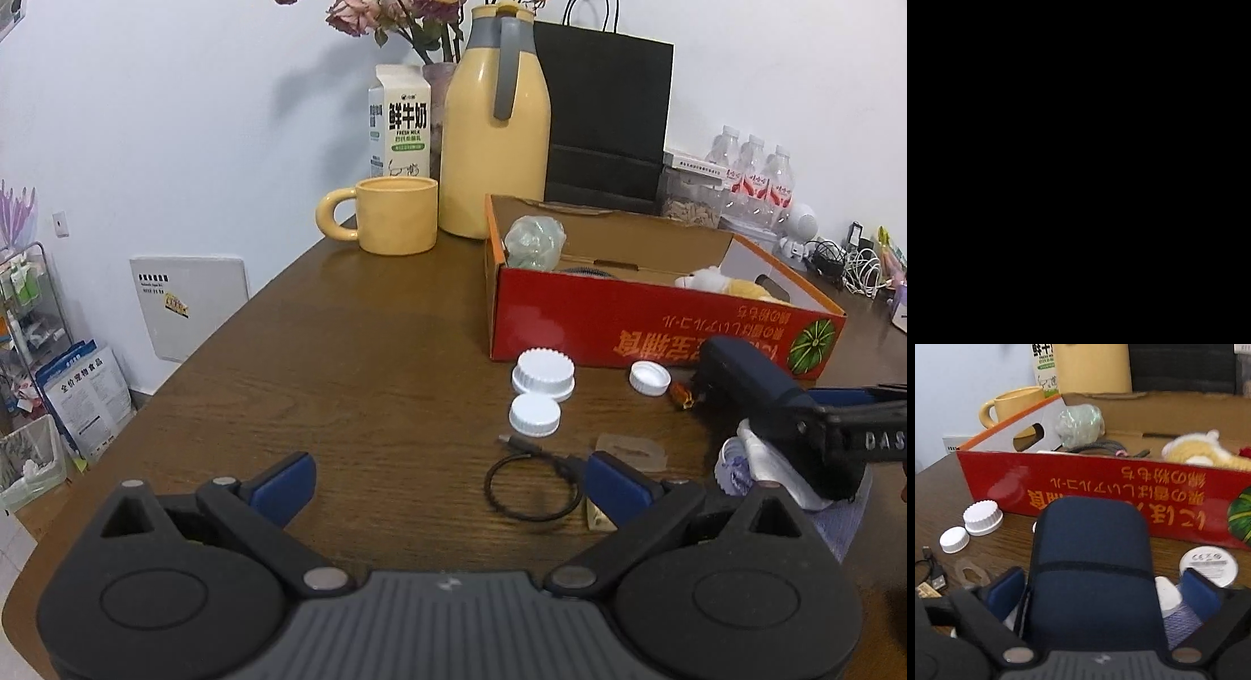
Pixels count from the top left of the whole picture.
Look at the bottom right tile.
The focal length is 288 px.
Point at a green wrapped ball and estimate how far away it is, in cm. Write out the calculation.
Location: (1078, 421)
Edge pixels: (1055, 432), (1102, 417)
Span in the image = √((1102 - 1055)² + (432 - 417)²) = 49 px
Real span ≈ 6.9 cm
Distance = focal length · real span / span in the image = 288 · 6.9 / 49 = 40.6 cm
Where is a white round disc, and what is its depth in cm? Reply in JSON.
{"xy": [1207, 564], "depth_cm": 18.5}
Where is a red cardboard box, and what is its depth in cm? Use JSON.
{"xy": [1142, 490], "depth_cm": 20.5}
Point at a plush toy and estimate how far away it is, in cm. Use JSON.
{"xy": [1203, 454], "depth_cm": 20.7}
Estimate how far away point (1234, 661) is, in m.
0.051
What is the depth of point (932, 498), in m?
0.337
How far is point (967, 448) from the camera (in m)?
0.273
